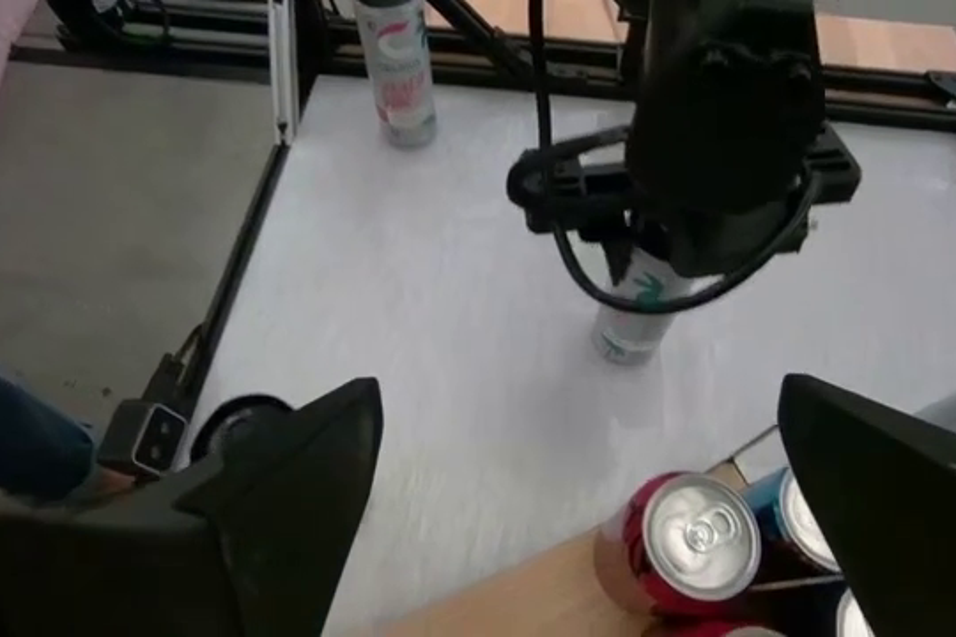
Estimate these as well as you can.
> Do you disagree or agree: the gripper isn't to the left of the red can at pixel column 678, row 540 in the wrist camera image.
Disagree
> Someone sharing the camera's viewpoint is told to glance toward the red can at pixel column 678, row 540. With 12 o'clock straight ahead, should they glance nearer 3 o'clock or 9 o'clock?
3 o'clock
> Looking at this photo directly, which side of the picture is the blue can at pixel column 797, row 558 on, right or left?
Right
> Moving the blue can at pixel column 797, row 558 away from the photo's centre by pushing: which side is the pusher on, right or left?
Left
